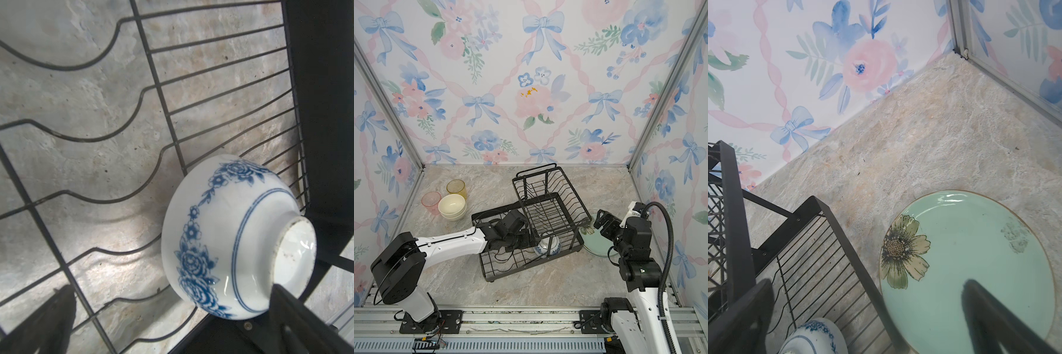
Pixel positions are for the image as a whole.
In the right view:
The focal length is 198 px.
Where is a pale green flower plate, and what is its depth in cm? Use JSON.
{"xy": [967, 260], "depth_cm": 26.5}
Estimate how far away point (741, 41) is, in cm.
43.2
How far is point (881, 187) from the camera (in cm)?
41.2
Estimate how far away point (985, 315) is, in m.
0.08
